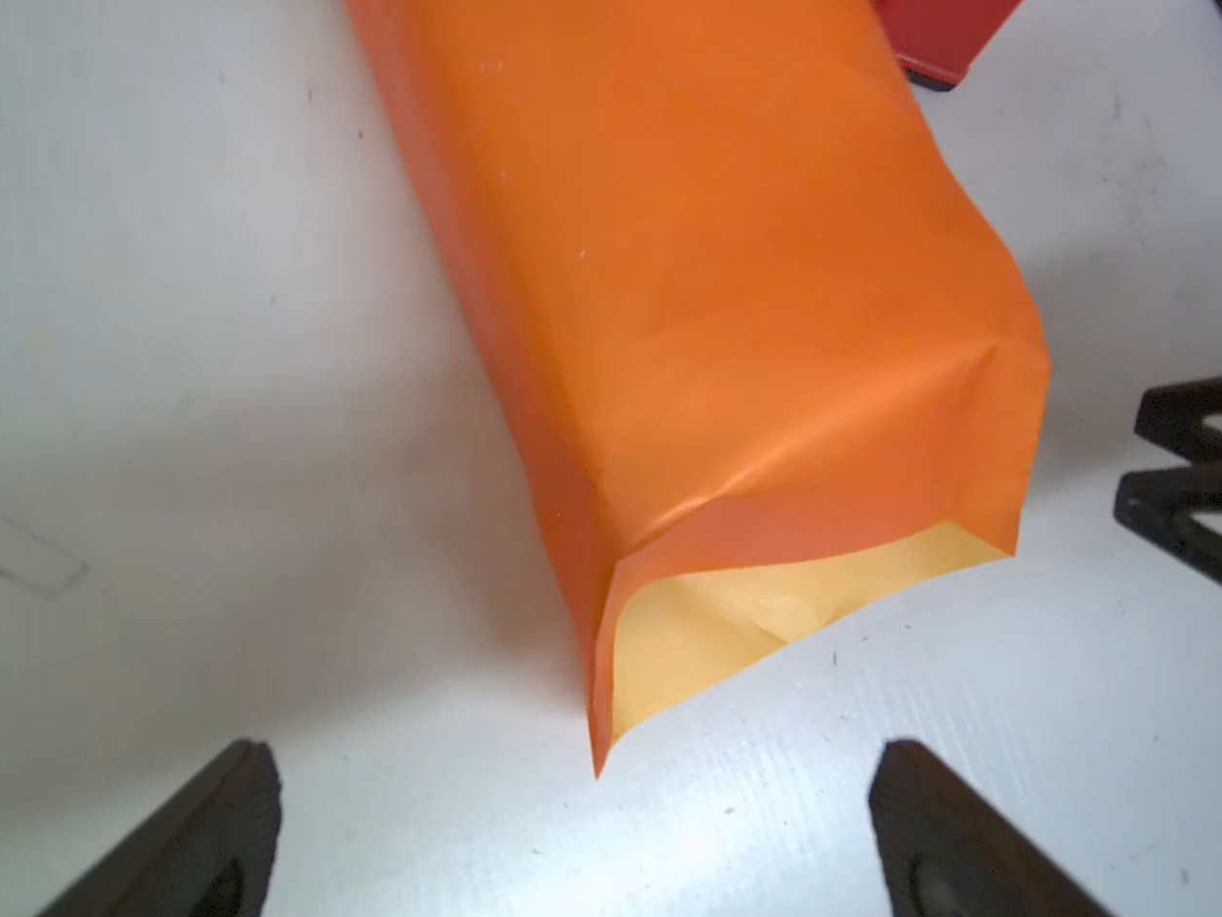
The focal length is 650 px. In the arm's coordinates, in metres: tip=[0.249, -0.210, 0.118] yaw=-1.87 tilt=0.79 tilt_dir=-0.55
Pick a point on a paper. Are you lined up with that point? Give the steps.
Paper: pixel (657, 232)
Going straight down, the gripper lands at: (482, 697)
Gap right in the picture ≈ 0.027 m
Gap up in the picture ≈ 0.105 m
Picture right, in the arm's axes = (cos(yaw), sin(yaw)) = (cos(-1.87), sin(-1.87)) = (-0.295, -0.956)
Picture up, in the arm's axes = (-sin(yaw), cos(yaw)) = (0.956, -0.295)
Move = gap right · picture right + gap up · picture up = 0.027 · (-0.295, -0.956) + 0.105 · (0.956, -0.295) = (0.092, -0.057) m
Goal = tip + move = (0.249, -0.210) + (0.092, -0.057) = (0.341, -0.267) m
Distance to move = √(0.092² + (-0.057)²) = 0.108 m
Lined up (within 0.02 m)? 0.108 ≥ 0.02, so no
